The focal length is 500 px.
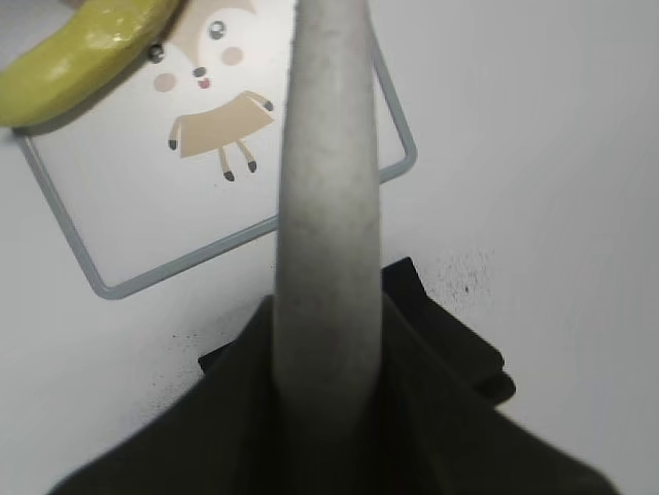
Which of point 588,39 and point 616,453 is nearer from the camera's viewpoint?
point 588,39

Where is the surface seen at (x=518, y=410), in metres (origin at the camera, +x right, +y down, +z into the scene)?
(0.133, 0.130, 0.363)

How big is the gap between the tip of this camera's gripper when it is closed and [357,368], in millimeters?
39

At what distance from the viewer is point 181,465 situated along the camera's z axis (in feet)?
0.196

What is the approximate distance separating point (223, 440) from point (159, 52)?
28.8 centimetres

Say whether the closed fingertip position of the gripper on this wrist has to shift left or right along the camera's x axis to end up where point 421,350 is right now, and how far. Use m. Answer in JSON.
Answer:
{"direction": "right", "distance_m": 0.017}

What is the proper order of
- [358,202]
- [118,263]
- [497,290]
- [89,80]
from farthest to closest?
[497,290] → [118,263] → [89,80] → [358,202]

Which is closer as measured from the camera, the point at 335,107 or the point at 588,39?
the point at 335,107

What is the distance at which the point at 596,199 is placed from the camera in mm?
348

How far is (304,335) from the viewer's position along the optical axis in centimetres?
8.1

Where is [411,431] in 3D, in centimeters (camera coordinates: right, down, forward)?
(1.1, 2.7, 6.8)

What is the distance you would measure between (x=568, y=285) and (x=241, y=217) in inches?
9.05

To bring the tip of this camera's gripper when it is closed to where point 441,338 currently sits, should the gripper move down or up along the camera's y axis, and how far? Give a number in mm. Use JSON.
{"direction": "down", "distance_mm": 34}

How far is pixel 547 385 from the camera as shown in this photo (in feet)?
1.190

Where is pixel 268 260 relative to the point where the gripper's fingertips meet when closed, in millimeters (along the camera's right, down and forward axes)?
(-41, -4, 212)

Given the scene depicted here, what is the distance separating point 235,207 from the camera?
32.1 cm

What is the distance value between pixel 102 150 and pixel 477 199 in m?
0.241

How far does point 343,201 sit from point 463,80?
0.909 ft

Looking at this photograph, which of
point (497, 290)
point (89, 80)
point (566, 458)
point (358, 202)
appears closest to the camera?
point (566, 458)

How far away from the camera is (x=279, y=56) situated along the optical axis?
0.312m

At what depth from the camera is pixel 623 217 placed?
0.351 meters

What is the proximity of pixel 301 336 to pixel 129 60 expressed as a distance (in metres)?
0.260

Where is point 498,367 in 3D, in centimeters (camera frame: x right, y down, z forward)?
(7.7, 6.4, 23.4)

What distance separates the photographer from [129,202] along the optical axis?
1.032 feet

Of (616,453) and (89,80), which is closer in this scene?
(89,80)

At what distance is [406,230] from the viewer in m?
0.339
